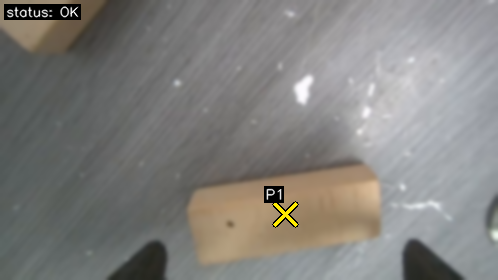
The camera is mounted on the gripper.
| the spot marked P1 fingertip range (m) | 0.015 |
